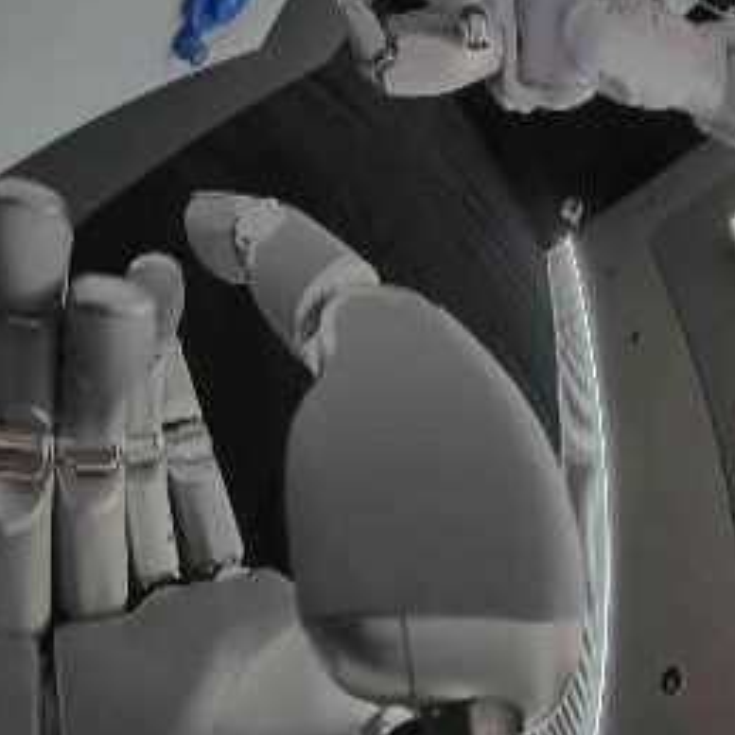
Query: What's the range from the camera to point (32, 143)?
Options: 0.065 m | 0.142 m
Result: 0.142 m
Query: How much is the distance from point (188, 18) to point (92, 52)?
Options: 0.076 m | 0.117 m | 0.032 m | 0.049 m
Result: 0.076 m
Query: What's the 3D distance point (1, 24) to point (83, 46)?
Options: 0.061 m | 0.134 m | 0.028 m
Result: 0.061 m
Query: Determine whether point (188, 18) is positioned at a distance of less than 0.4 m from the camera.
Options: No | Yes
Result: Yes
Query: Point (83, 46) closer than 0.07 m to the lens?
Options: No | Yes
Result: No
